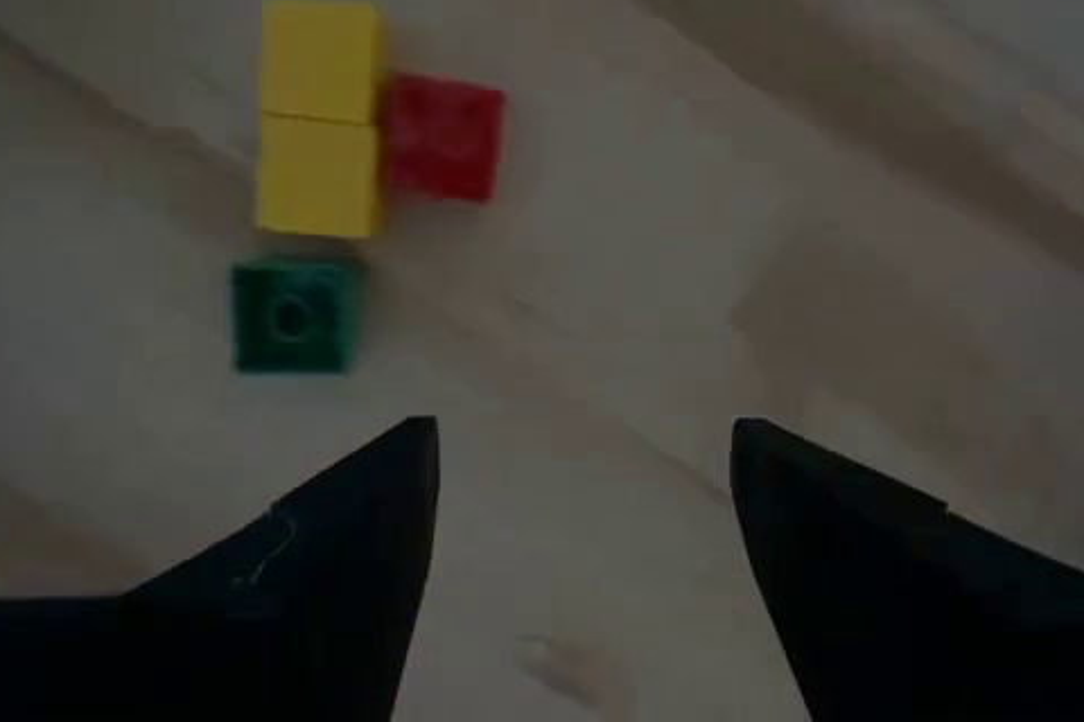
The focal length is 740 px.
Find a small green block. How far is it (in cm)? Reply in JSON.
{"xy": [296, 294], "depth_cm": 20.8}
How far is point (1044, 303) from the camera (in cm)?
24.1
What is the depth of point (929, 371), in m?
0.244
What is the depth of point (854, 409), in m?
0.245
